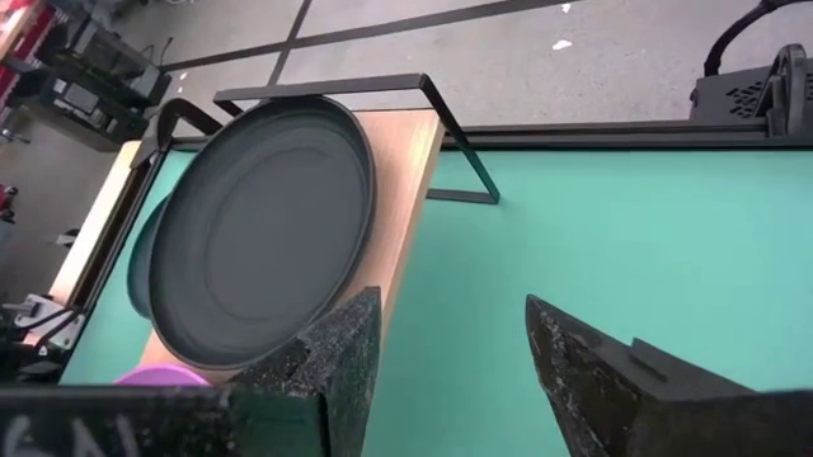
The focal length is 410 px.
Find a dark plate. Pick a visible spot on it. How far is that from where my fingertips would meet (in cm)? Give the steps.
Where the fingertips would meet: at (447, 300), depth ≈ 10.9 cm
Dark plate: at (263, 227), depth ≈ 29.6 cm
Ahead = object depth − fingertip depth = 29.6 − 10.9 = 18.7 cm
Right of the fingertips ≈ -11.5 cm
Down from the fingertips ≈ -2.0 cm
Straight-line distance = √(ahead² + right² + down²) = √(18.7² + (-11.5)² + (-2.0)²) = 22.0 cm
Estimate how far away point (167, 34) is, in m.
2.710
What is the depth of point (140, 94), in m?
2.376
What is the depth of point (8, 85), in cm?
217.5
